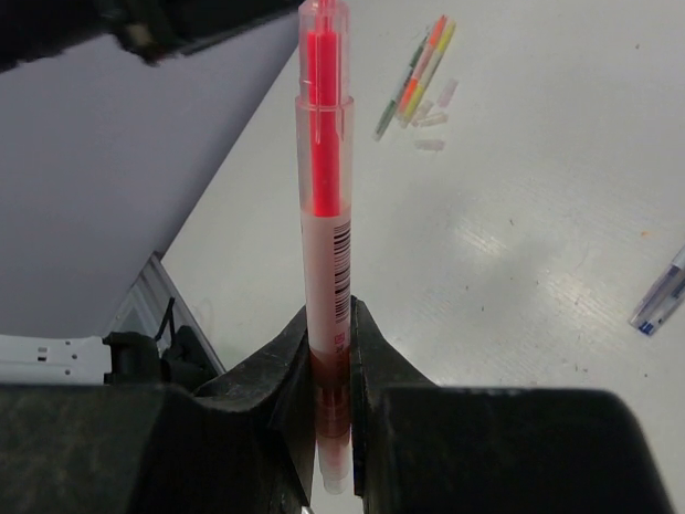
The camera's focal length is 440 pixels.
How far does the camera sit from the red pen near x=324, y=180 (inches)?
The red pen near x=324, y=180 sits 3.3 inches from the camera.
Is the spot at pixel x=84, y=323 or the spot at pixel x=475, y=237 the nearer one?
Looking at the spot at pixel x=84, y=323 and the spot at pixel x=475, y=237, the camera sits closer to the spot at pixel x=475, y=237.
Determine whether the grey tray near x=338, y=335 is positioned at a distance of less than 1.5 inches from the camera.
I'd need a view that shows the grey tray, and this one doesn't.
